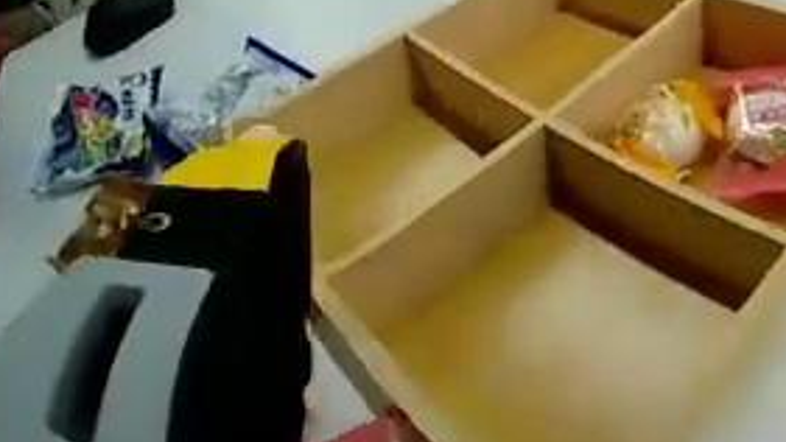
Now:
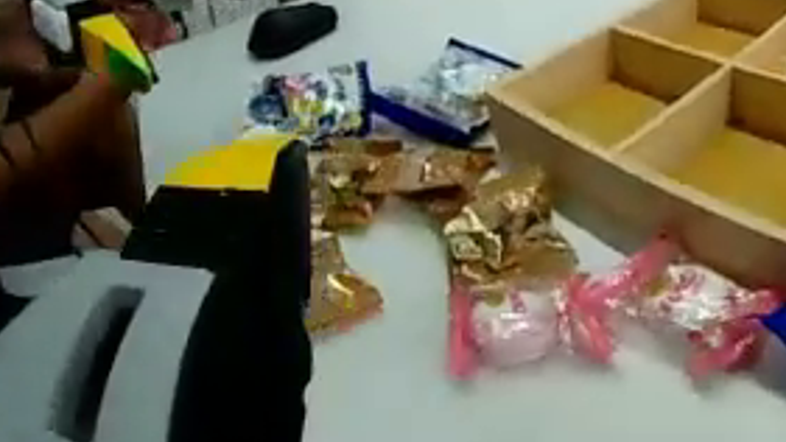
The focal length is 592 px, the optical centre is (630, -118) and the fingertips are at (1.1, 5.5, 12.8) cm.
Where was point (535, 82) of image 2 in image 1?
[302, 114]
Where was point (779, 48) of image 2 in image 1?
[640, 82]
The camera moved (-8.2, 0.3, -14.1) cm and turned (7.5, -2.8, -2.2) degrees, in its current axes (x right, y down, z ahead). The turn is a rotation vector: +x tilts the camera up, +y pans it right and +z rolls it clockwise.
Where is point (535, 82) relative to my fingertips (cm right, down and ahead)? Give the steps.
Match in image 1: (302, 114)
Lens distortion: too large to triangulate
Estimated depth ≈ 34.6 cm
Right of the camera ≈ -5.8 cm
Down from the camera ≈ 12.3 cm
From the fingertips = (right, down, depth) − fingertips = (-5.8, 12.3, 34.6) − (1.1, 5.5, 12.8) = (-6.9, 6.8, 21.8) cm
Between the fingers? no
